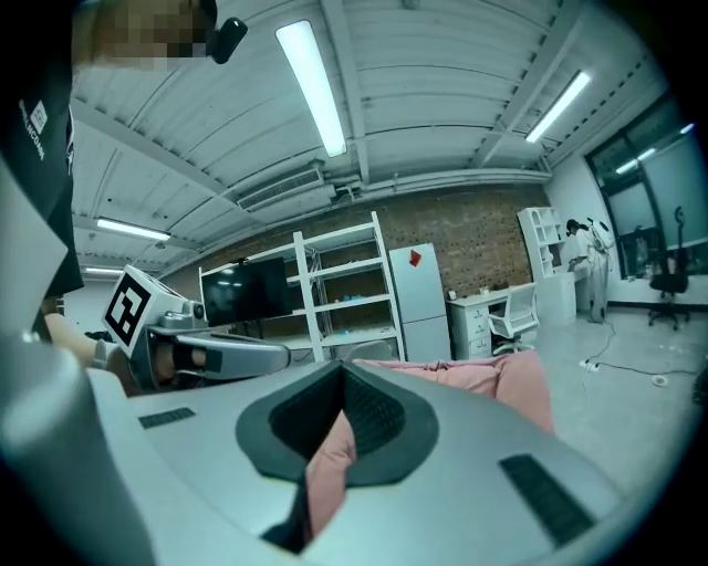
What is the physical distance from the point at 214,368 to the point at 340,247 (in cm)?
246.8

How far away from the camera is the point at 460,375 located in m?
0.387

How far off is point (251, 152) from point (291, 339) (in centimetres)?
247.3

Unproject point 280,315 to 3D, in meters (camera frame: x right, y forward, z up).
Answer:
(-0.779, 1.881, -0.391)

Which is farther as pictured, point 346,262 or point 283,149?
point 346,262

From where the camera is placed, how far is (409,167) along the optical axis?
2222 millimetres

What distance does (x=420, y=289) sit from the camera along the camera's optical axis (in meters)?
1.728

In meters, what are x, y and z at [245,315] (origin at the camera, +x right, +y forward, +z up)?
(-1.258, 1.874, -0.411)

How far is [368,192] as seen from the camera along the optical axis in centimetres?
222.1

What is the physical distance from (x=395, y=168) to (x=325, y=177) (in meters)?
1.090

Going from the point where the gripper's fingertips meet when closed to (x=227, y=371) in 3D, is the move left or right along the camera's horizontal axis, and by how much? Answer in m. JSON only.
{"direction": "left", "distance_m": 0.091}

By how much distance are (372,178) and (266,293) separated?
90.17 inches

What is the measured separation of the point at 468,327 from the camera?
1.669 metres

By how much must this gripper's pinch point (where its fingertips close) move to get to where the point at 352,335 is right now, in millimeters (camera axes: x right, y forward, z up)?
(80, 1902, -603)

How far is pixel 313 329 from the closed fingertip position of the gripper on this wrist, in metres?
1.885

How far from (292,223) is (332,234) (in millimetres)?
1196

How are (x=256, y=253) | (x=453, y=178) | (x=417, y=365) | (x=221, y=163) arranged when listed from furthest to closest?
(x=256, y=253)
(x=453, y=178)
(x=221, y=163)
(x=417, y=365)

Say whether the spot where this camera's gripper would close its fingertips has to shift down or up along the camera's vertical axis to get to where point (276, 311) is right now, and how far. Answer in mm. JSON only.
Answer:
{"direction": "down", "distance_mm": 286}

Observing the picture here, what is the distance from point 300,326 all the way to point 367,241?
1.652 m

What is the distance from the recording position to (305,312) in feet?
6.266

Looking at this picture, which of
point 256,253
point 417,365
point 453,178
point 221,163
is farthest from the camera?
point 256,253

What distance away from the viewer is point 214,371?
108 mm

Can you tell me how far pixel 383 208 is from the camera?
96.49 inches

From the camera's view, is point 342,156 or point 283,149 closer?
point 283,149

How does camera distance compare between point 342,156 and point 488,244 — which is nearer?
point 342,156

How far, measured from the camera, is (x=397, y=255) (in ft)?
5.866

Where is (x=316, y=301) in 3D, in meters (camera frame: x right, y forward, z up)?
(-0.440, 2.458, -0.279)
